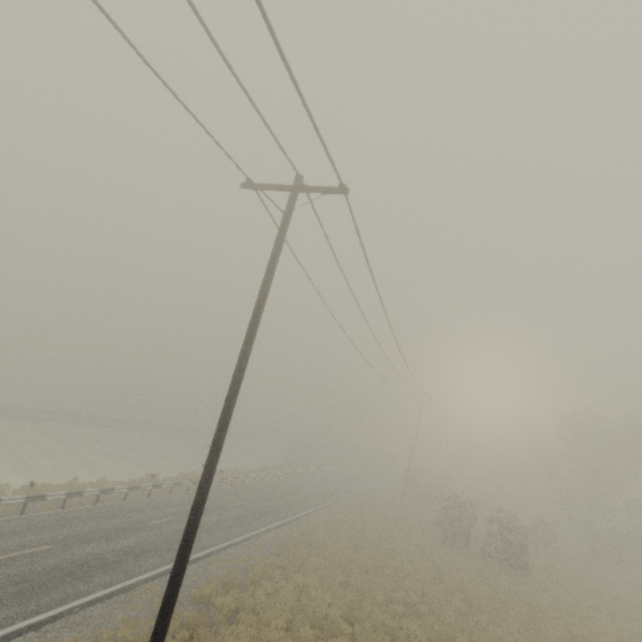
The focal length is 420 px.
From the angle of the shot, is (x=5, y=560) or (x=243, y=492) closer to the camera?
(x=5, y=560)

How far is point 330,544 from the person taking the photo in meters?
22.9

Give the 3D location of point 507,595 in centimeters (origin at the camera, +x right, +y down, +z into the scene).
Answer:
(966, 1405, 2090)

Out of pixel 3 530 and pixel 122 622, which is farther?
pixel 3 530

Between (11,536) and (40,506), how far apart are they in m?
5.21

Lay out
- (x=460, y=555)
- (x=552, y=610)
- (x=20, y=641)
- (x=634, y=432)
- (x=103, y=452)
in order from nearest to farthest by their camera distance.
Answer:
(x=20, y=641) < (x=552, y=610) < (x=460, y=555) < (x=634, y=432) < (x=103, y=452)

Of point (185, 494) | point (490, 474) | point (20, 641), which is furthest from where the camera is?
point (490, 474)

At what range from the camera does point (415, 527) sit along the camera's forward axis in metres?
33.2

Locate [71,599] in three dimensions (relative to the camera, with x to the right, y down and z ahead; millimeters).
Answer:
(-7117, 8093, 13057)

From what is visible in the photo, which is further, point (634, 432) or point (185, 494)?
point (634, 432)

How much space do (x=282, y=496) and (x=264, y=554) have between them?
14443 mm

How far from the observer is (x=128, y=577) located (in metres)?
15.1

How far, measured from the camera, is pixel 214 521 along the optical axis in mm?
23759

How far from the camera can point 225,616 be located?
14134 millimetres

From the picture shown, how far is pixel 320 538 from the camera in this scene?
25.3 meters

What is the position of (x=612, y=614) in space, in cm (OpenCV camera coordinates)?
(1552, 1563, 2117)
